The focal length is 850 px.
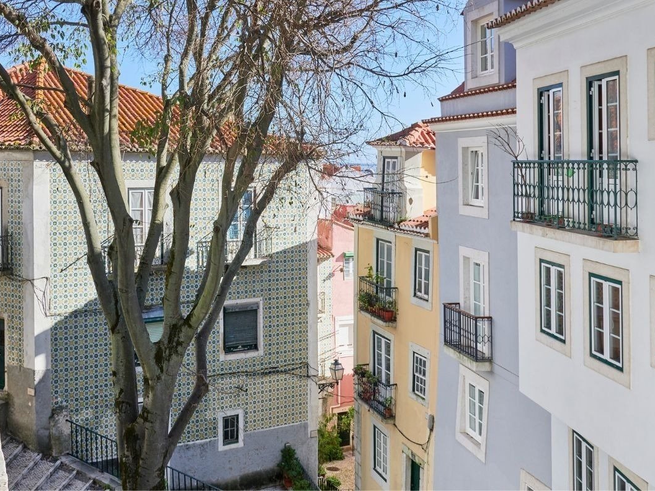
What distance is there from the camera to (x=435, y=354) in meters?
16.4

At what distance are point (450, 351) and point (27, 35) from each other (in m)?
9.51

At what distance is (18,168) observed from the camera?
50.3ft

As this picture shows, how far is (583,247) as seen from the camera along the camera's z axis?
9.67m

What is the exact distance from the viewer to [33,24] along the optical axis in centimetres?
822

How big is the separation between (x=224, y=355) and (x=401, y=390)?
3769 mm

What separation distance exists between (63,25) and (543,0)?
520 cm

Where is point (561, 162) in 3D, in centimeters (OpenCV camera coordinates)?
(235, -84, 896)

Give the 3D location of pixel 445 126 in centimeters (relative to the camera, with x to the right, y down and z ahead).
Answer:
(201, -205, 1509)

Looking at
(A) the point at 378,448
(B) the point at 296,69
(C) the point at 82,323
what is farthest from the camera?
(A) the point at 378,448

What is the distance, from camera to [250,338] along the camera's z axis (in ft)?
57.3

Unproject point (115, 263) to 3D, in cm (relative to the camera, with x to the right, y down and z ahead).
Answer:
(-214, 19, 845)

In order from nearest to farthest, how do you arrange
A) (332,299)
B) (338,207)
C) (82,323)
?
(338,207)
(82,323)
(332,299)

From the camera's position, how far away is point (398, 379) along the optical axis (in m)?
18.1

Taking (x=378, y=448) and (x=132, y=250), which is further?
(x=378, y=448)

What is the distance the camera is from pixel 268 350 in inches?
694

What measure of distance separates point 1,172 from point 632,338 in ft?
38.0

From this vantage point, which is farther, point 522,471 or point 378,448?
point 378,448

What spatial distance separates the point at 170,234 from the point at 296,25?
29.4ft

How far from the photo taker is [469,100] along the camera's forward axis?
14.3 m

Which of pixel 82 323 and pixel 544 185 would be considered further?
pixel 82 323

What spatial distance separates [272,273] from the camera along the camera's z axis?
1770 centimetres

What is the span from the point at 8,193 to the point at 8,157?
0.67 meters
